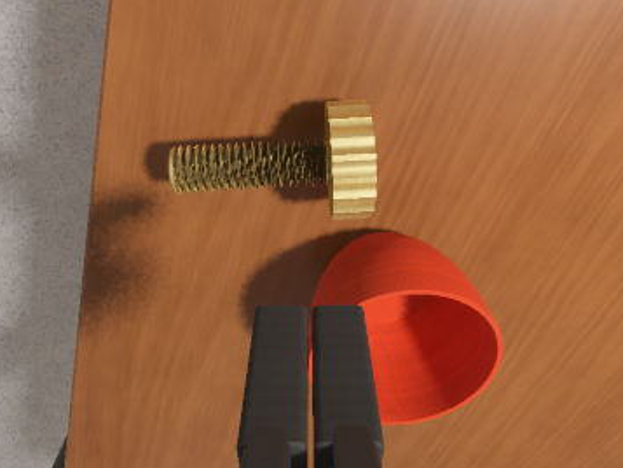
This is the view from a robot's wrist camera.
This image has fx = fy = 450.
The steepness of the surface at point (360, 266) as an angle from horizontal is 83°.
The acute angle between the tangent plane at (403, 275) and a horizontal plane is 88°.
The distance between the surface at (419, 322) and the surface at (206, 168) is 14.5 cm.
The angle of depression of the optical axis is 56°.
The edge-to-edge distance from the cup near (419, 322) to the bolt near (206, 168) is 1.8 cm.
